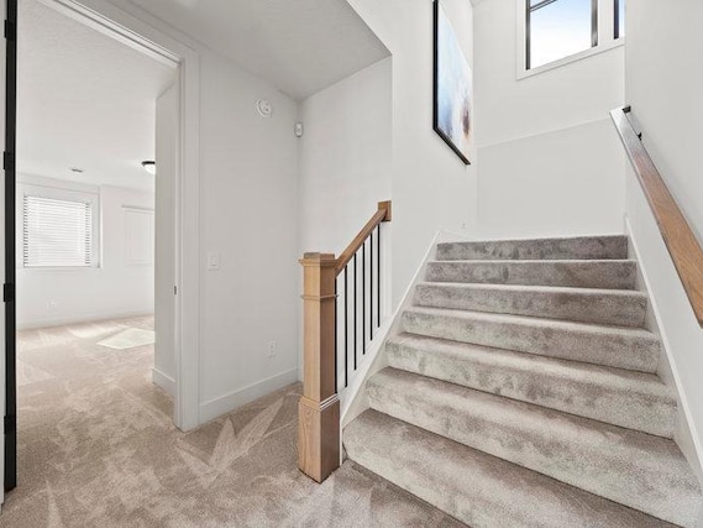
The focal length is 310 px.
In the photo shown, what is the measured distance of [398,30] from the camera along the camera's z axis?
218 cm

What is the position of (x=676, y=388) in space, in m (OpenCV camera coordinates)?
(1.25, 0.48, 1.24)

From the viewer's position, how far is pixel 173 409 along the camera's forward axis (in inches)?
83.4

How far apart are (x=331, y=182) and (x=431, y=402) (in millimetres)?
1713

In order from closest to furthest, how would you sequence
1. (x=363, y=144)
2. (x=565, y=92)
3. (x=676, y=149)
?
(x=676, y=149) → (x=363, y=144) → (x=565, y=92)

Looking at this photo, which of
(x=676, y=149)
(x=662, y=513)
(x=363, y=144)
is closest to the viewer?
(x=662, y=513)

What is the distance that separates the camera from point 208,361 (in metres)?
2.05

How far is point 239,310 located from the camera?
2.25 metres

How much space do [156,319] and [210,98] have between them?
6.00 feet

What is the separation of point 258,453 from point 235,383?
649 millimetres

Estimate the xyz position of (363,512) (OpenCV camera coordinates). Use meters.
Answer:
(0.05, 1.02, 1.29)

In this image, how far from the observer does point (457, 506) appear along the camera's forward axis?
1245 mm

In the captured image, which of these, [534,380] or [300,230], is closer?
[534,380]

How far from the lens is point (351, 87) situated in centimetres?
235

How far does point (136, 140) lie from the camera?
137 inches

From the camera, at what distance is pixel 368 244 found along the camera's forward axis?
2210 mm

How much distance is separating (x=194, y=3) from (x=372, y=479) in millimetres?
2596

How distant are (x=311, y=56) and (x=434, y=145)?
4.01ft

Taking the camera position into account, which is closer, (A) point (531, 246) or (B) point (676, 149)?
(B) point (676, 149)

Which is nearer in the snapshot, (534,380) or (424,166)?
(534,380)

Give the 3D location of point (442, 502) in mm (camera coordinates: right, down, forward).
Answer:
(371, 974, 1286)

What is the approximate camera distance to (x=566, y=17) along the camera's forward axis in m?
3.85

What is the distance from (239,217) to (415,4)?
212 cm
